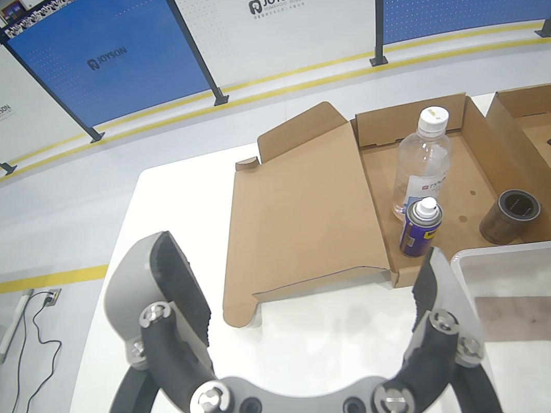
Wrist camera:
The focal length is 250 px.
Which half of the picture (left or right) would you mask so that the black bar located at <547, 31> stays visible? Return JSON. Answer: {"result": "left"}
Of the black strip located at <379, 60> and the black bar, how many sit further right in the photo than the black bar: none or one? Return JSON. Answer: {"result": "none"}
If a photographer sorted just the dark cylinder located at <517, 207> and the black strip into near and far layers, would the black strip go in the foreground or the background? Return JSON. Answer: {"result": "the background"}
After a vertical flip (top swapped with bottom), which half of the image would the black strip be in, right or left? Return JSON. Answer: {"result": "right"}
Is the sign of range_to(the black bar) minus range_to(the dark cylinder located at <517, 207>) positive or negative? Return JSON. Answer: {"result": "positive"}
